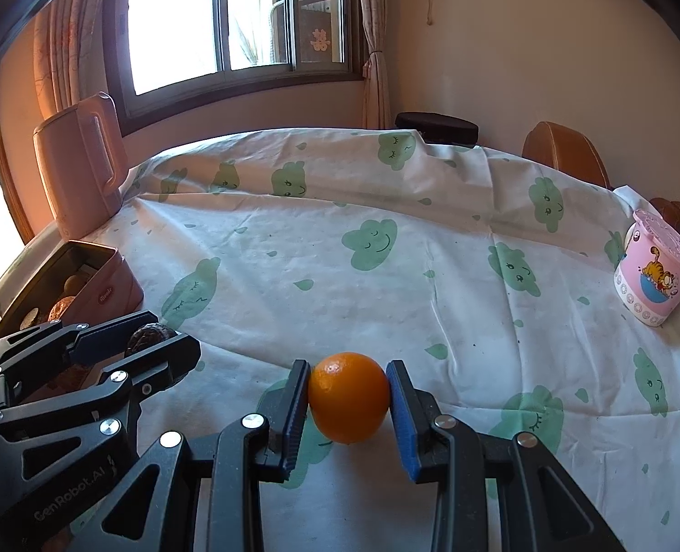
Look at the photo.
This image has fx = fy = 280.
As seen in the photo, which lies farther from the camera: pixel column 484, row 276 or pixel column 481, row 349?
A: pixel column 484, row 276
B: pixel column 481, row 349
A: pixel column 484, row 276
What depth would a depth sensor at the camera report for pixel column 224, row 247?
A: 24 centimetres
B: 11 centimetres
A: 24 centimetres
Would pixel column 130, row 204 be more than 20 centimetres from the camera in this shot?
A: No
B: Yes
B: Yes
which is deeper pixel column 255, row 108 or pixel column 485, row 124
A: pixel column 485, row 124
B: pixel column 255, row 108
A: pixel column 485, row 124
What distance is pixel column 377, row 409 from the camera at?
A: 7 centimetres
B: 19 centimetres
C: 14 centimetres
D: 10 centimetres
D: 10 centimetres
